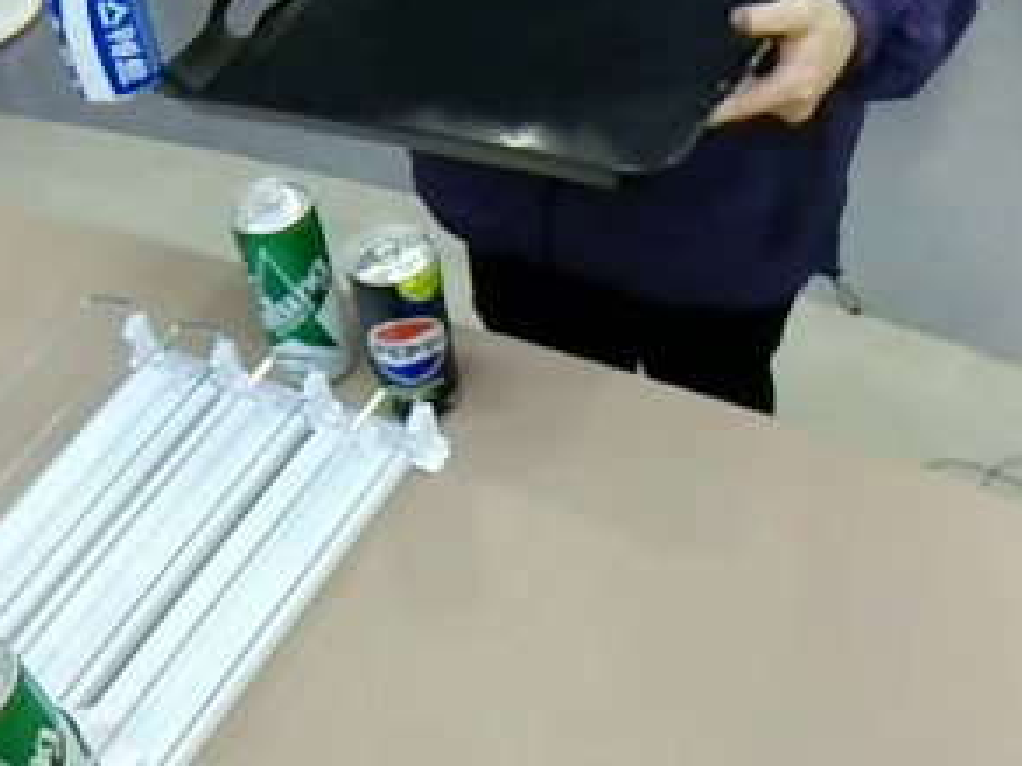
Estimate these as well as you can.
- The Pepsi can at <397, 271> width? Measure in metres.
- ~0.051 metres
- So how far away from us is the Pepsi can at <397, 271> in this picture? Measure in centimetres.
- ~69.0 centimetres
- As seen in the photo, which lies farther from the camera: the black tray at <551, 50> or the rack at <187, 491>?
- The rack
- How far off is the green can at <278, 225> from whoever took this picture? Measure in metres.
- ~0.707 metres
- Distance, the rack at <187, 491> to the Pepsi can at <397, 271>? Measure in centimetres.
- ~18.8 centimetres
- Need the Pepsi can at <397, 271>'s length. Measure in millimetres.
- ~104 millimetres
